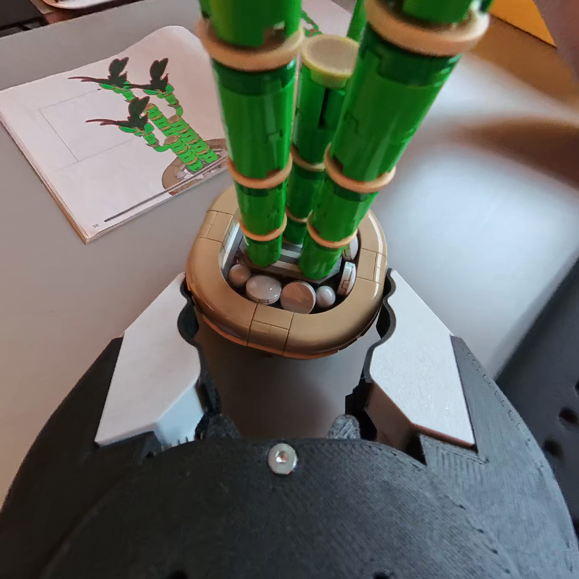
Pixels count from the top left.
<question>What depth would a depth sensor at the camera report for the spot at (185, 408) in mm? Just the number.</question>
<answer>67</answer>
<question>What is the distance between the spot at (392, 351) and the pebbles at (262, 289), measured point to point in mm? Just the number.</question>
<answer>57</answer>
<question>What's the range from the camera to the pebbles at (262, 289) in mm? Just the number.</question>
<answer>107</answer>
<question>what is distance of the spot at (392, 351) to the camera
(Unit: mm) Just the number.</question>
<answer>79</answer>
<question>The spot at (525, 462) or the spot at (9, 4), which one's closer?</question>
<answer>spot at (525, 462)</answer>
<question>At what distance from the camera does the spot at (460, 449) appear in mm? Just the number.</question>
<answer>55</answer>
